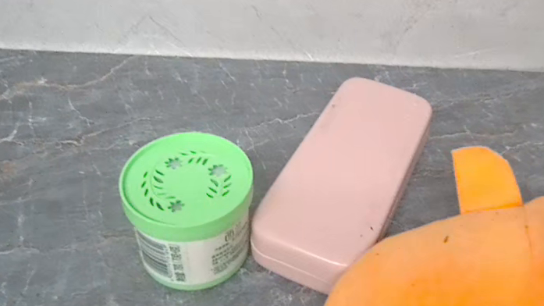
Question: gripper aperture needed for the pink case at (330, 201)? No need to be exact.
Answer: 3 inches

